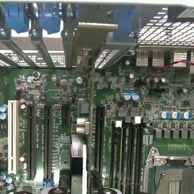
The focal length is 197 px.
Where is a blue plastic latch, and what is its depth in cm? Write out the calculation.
Position in the image: (15, 15)
Opposite edges: (6, 19), (27, 15)
Size in the image = √((27 − 6)² + (19 − 15)²) = 21 px
Actual size ≈ 1.2 cm
Distance = focal length × actual size / size in the image = 197 × 1.2 / 21 = 11.3 cm
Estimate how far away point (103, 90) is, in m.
0.23
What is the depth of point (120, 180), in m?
0.24
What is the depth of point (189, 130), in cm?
23.2
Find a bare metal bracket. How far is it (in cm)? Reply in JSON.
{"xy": [85, 40], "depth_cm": 12.7}
